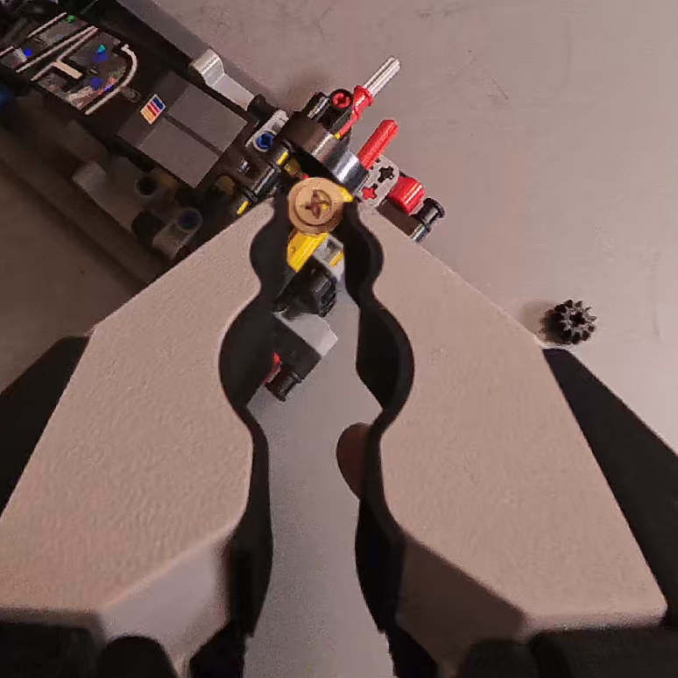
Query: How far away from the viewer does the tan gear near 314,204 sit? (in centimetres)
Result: The tan gear near 314,204 sits about 15.3 cm away.
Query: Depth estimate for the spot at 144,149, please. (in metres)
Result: Approximately 0.166 m.
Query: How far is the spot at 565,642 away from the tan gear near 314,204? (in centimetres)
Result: About 10.7 cm apart.
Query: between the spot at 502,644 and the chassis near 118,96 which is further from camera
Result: the chassis near 118,96
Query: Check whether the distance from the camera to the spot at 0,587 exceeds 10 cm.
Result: Nope
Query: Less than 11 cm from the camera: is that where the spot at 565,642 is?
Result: Yep
